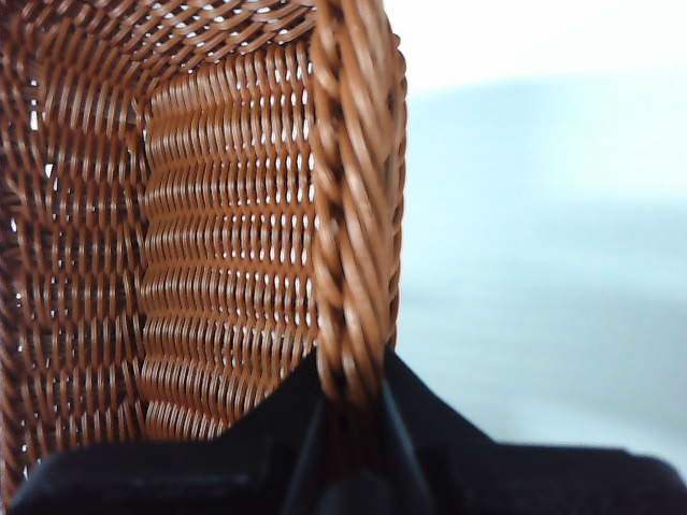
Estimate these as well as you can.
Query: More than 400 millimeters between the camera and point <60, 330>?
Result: No.
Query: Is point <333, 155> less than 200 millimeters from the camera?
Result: Yes.
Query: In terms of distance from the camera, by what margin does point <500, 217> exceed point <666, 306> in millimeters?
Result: 56
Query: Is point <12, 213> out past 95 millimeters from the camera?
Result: Yes.
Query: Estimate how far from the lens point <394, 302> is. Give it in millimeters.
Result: 114
